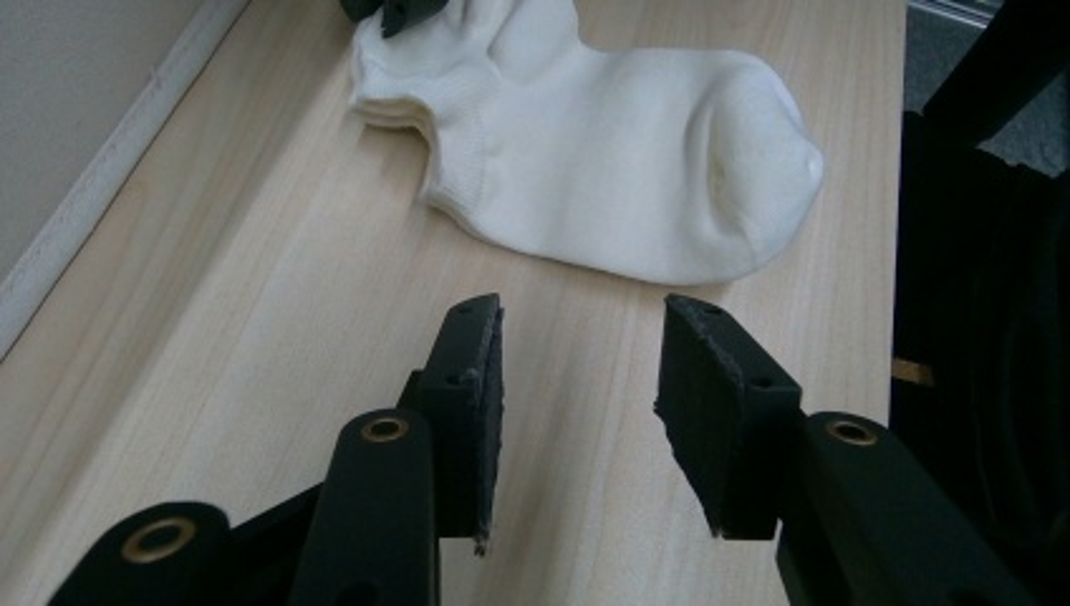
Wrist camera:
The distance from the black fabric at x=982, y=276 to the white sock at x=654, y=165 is 0.189 m.
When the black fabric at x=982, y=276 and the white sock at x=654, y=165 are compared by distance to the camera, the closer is the white sock.
